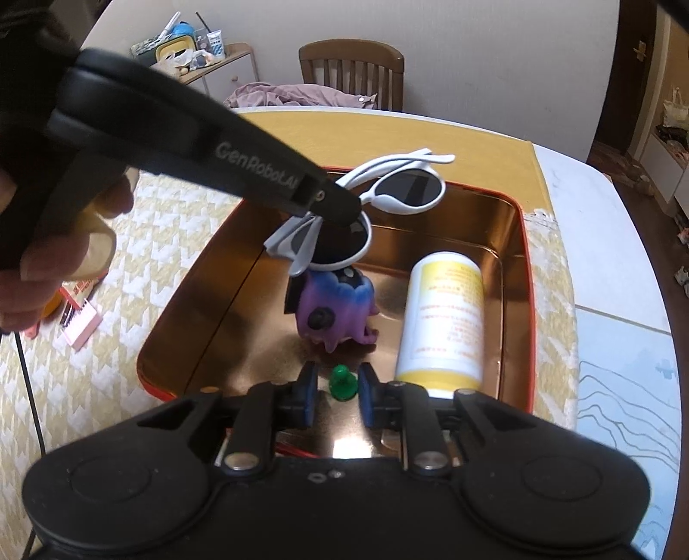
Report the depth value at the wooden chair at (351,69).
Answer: The wooden chair at (351,69) sits about 89.0 centimeters away.
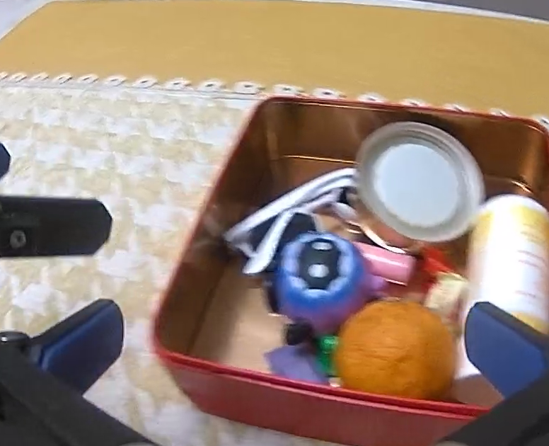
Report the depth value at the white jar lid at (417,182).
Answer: The white jar lid at (417,182) sits about 29.0 centimeters away.
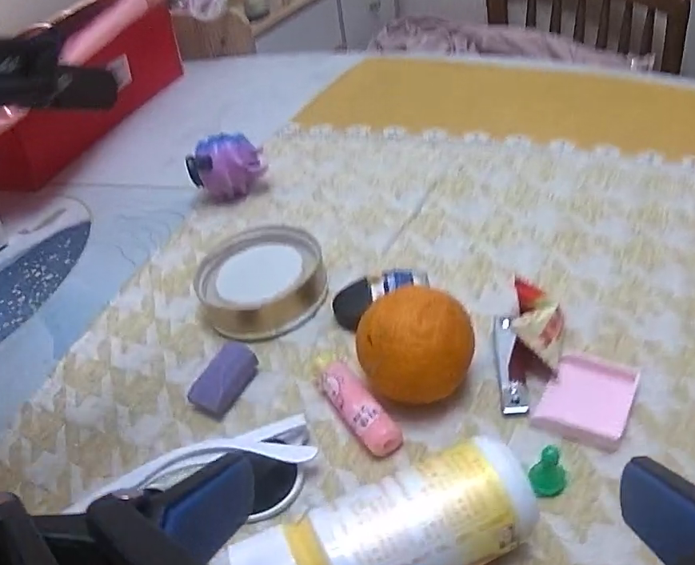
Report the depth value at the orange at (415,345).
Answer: The orange at (415,345) sits about 24.7 centimeters away.
